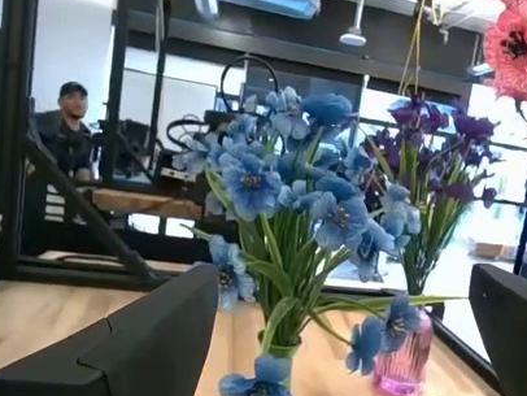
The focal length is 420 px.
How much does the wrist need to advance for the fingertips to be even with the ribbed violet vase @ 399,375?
about 308 mm
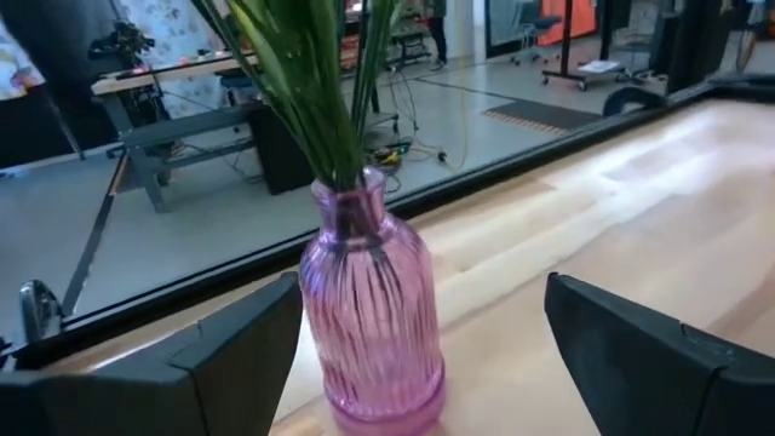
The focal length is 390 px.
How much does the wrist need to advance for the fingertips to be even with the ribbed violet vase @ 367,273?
about 42 mm
